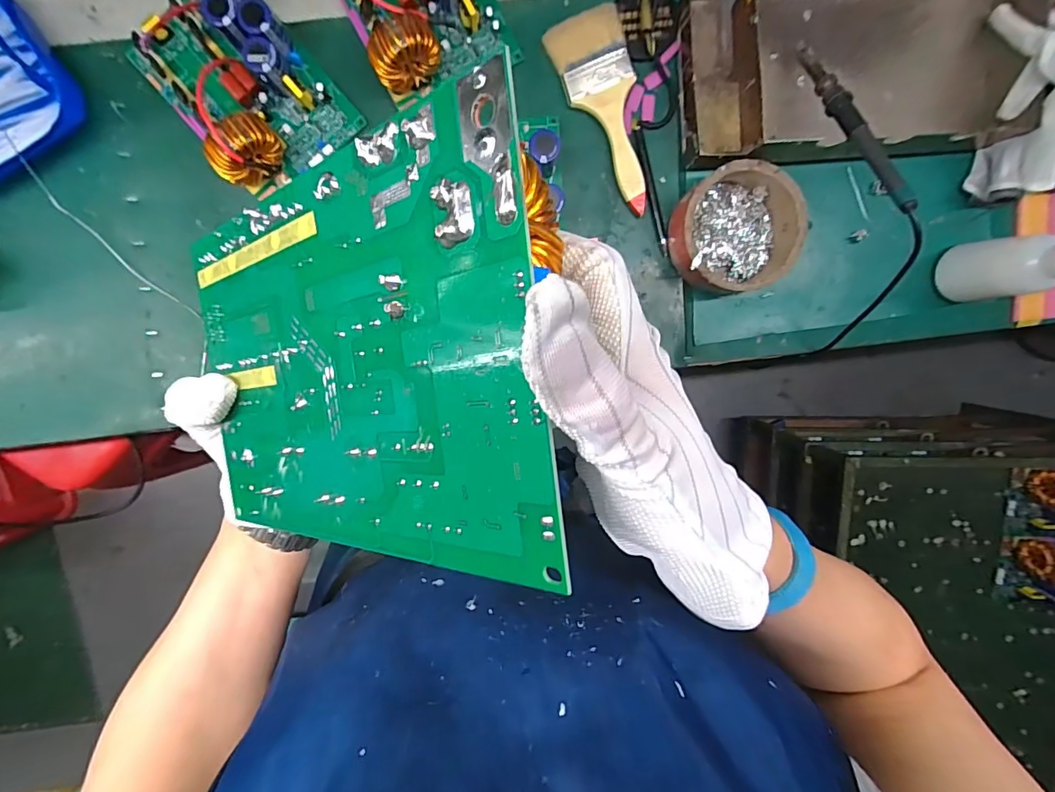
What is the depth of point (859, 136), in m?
0.432
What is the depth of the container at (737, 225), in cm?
49.9
